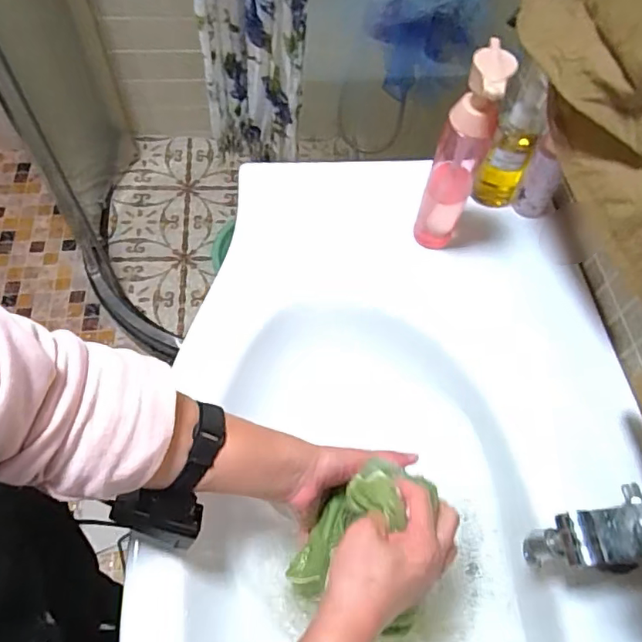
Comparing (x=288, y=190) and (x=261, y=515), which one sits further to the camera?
(x=288, y=190)

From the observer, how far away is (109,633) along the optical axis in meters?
0.489

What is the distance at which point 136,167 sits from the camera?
2.014 metres

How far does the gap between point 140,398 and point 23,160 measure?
2049 mm

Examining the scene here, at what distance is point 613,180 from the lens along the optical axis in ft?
1.540

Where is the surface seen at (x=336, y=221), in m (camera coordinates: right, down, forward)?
(0.021, -0.133, 0.699)

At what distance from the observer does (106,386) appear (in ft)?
1.155

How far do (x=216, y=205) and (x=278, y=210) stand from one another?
4.194ft

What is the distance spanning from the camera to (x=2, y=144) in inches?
78.09

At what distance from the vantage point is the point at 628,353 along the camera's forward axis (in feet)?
1.888

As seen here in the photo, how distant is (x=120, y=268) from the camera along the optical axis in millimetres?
1673

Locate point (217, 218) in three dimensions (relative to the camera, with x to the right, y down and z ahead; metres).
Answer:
(-0.363, -0.357, 1.841)

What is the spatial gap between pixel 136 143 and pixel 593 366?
1893 mm

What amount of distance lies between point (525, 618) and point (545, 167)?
1.636 feet

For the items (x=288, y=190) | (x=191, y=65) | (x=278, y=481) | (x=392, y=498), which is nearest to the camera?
(x=392, y=498)

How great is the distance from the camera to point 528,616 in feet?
1.781

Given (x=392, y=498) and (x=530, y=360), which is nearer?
(x=392, y=498)

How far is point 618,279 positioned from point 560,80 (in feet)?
0.786

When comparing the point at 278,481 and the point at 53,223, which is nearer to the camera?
the point at 278,481

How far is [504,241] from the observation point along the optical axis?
686 mm

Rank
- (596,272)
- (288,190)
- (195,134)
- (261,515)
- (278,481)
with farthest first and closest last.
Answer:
(195,134) → (288,190) → (596,272) → (261,515) → (278,481)

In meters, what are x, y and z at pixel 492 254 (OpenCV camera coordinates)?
(0.221, -0.086, 0.677)

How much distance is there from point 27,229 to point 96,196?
0.268 m
